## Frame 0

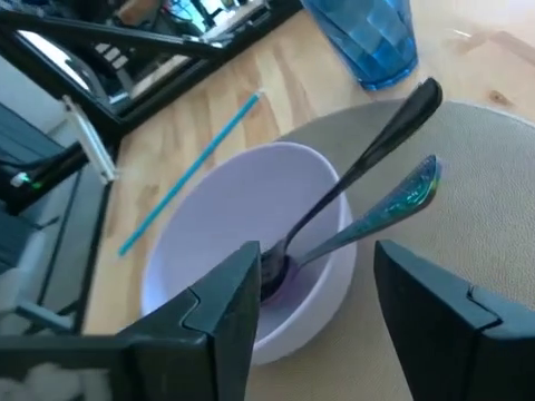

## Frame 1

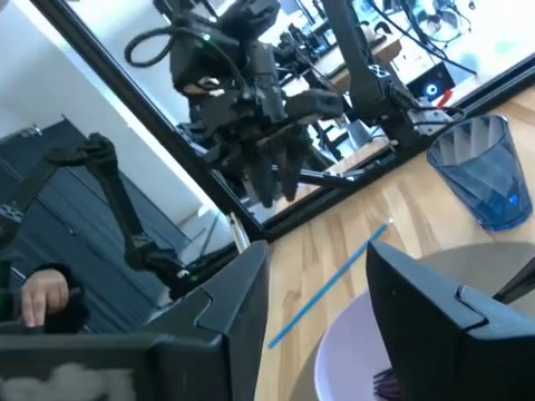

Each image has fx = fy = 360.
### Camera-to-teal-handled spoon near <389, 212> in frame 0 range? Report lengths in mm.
About 133 millimetres from the camera.

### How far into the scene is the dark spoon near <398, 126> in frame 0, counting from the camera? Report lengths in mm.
Looks like 163 millimetres.

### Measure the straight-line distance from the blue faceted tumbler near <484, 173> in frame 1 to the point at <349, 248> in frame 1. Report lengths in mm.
It's about 257 millimetres.

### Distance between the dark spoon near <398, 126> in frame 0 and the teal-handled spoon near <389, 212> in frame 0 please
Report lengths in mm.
Estimated: 51 millimetres.

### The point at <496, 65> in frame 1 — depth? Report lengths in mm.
Roughly 677 millimetres from the viewpoint.

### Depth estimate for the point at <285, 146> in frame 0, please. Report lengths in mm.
Approximately 247 millimetres.

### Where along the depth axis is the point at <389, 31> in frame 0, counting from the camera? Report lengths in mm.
The camera is 297 millimetres from the point at <389, 31> in frame 0.

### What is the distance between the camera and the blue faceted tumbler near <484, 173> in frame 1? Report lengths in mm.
That's 362 millimetres.

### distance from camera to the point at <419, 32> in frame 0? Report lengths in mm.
357 millimetres, roughly.

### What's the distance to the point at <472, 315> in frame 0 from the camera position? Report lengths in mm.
I'd estimate 62 millimetres.

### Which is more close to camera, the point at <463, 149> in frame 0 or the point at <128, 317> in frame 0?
The point at <463, 149> in frame 0 sits closer.

